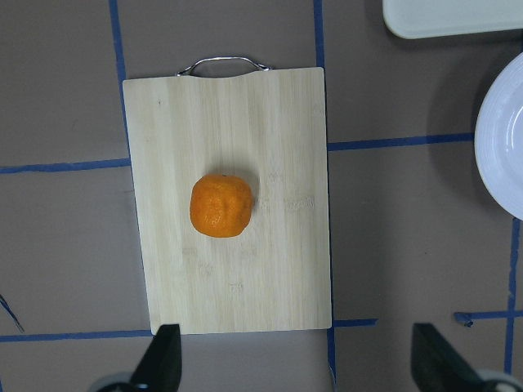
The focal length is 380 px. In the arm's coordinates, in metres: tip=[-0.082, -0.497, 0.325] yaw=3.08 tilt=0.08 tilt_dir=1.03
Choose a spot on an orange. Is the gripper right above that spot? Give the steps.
Orange: at (221, 198)
Spot straight below the gripper: (282, 199)
Error right in the image ≈ -0.068 m
Error up in the image ≈ 0.013 m
Image right, in the arm's axes = (cos(yaw), sin(yaw)) = (cos(3.08), sin(3.08)) = (-0.998, 0.062)
Image up, in the arm's axes = (-sin(yaw), cos(yaw)) = (-0.062, -0.998)
Move = error right · image right + error up · image up = -0.068 · (-0.998, 0.062) + 0.013 · (-0.062, -0.998) = (0.067, -0.017) m
Target = tip + move = (-0.082, -0.497) + (0.067, -0.017) = (-0.015, -0.514) m
Length of the move = √(0.067² + (-0.017)²) = 0.069 m
Lined up (within 0.02 m)? 0.069 ≥ 0.02, so no
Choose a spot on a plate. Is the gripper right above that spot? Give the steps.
Plate: at (498, 139)
Spot straight below the gripper: (282, 199)
Error right in the image ≈ 0.251 m
Error up in the image ≈ 0.073 m
Image right, in the arm's axes = (cos(yaw), sin(yaw)) = (cos(3.08), sin(3.08)) = (-0.998, 0.062)
Image up, in the arm's axes = (-sin(yaw), cos(yaw)) = (-0.062, -0.998)
Move = error right · image right + error up · image up = 0.251 · (-0.998, 0.062) + 0.073 · (-0.062, -0.998) = (-0.255, -0.057) m
Target = tip + move = (-0.082, -0.497) + (-0.255, -0.057) = (-0.337, -0.554) m
Length of the move = √((-0.255)² + (-0.057)²) = 0.261 m
Lined up (within 0.02 m)? 0.261 ≥ 0.02, so no
